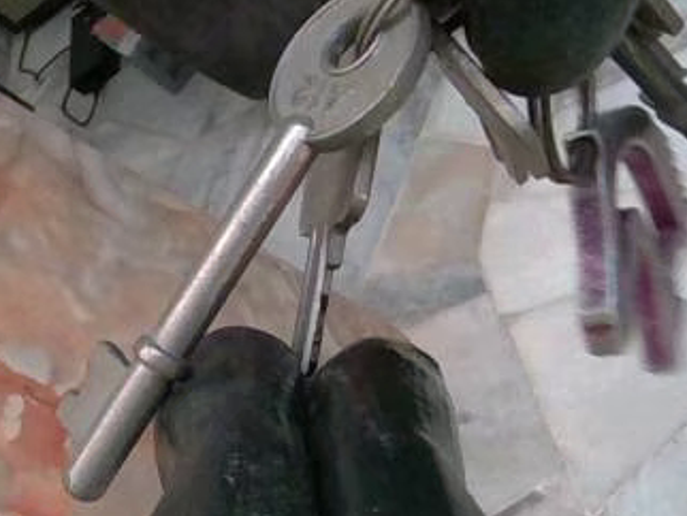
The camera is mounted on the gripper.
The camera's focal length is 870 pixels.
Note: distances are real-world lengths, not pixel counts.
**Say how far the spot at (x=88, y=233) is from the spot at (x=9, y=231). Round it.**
5 cm

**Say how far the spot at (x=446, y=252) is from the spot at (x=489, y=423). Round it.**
22 cm

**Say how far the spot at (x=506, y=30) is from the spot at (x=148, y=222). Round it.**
44 cm

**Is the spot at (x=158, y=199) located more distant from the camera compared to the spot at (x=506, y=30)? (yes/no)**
yes

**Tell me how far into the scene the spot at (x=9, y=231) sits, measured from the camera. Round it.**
43 cm

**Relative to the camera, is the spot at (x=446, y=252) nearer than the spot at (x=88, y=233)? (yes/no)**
no

